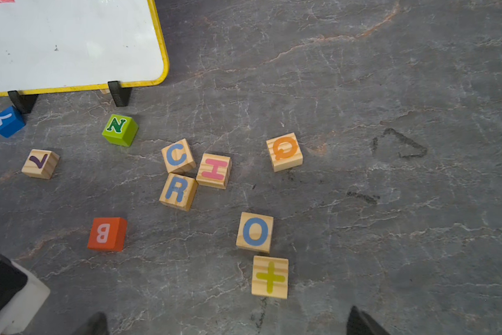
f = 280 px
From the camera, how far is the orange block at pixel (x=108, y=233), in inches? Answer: I'd say 11 in.
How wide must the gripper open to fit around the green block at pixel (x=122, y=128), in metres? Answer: That'd be about 0.03 m.
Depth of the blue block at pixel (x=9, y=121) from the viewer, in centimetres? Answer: 37 cm from the camera.
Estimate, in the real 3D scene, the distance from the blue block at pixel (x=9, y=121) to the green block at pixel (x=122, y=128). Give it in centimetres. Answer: Looks like 17 cm.
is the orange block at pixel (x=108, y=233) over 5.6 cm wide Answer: no
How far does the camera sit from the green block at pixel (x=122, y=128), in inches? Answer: Estimated at 13 in.
